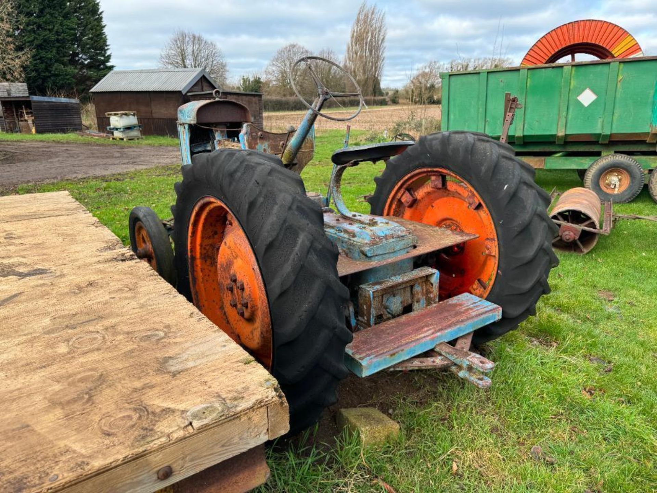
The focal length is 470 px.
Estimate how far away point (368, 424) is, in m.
2.107
